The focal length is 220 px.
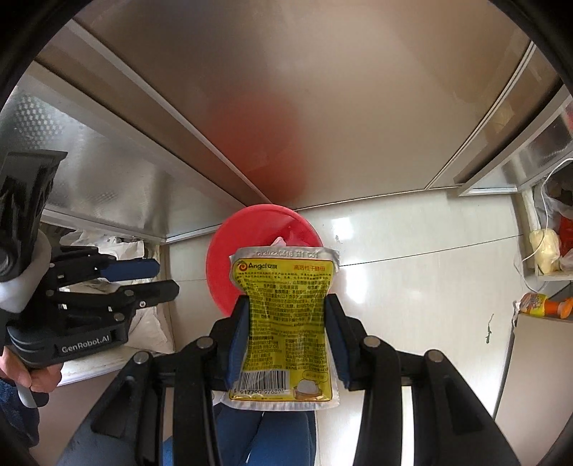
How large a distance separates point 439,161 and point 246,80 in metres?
0.288

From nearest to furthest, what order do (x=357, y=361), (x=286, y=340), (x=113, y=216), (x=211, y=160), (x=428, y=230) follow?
(x=357, y=361), (x=286, y=340), (x=211, y=160), (x=113, y=216), (x=428, y=230)

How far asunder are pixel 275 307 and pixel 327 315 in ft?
0.087

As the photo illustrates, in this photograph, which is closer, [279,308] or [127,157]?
[279,308]

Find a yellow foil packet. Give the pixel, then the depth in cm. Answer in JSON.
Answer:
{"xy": [284, 308], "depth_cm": 10.8}

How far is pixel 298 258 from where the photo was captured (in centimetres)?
11.7

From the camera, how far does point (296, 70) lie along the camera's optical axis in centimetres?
11.7

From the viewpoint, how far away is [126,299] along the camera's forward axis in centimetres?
12.1

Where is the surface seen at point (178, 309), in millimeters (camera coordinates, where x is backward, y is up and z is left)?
(-610, -210, 348)

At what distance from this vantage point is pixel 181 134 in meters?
0.164

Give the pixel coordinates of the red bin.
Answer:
[222,261]

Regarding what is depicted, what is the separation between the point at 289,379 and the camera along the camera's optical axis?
9.3 cm

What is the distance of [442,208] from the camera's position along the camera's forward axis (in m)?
0.489

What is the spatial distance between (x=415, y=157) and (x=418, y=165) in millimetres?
30

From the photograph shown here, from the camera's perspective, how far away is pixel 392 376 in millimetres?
54

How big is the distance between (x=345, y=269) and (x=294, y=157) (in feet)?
1.178

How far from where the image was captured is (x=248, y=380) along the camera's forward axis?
0.091 meters

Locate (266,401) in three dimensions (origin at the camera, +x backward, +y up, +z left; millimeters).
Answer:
(-85, -76, 11)

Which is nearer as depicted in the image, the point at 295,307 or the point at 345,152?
the point at 295,307
